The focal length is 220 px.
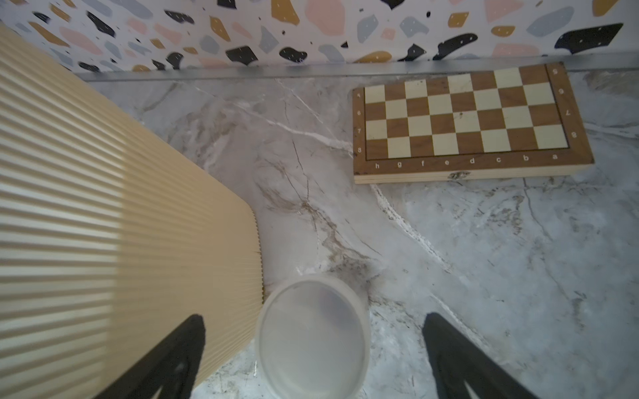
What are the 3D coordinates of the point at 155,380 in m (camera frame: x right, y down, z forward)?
(-0.048, 0.051, 0.067)

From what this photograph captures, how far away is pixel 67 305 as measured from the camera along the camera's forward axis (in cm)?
8.8

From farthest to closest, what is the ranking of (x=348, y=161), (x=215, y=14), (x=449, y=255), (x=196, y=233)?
(x=215, y=14) > (x=348, y=161) > (x=449, y=255) > (x=196, y=233)

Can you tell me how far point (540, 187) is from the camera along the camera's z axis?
254 millimetres

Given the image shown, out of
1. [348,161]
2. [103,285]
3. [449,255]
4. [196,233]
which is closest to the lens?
[103,285]

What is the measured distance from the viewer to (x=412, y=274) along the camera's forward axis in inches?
10.19

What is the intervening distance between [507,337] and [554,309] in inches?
2.13

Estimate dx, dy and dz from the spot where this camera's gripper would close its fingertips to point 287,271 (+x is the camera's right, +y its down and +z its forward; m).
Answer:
(-0.037, 0.038, 0.196)

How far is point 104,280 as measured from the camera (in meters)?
0.104

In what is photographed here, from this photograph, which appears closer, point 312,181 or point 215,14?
point 312,181

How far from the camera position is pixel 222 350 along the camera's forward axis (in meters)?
0.195

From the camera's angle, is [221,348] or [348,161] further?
[348,161]

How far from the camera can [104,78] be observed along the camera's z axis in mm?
504

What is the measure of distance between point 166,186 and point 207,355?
4.86 inches

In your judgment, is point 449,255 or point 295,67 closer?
point 449,255

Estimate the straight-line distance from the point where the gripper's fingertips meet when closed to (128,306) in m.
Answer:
0.096

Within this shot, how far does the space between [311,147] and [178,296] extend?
9.48 inches

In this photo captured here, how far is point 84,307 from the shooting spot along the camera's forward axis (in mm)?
94

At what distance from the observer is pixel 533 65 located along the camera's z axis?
0.261 meters

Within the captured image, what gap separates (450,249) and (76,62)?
811 mm

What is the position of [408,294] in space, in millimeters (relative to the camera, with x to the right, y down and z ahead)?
(107, 102, 255)

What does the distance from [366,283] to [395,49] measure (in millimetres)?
324

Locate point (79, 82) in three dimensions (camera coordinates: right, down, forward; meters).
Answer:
(-0.126, -0.057, 0.119)

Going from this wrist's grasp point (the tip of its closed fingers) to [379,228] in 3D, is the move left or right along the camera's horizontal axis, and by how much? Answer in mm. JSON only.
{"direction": "right", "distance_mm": 80}

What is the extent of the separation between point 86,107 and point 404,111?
0.952 feet

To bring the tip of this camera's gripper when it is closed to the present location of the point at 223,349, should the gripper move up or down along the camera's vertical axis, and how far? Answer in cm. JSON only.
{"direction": "down", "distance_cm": 7.4}

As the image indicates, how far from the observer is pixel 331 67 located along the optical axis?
0.375 meters
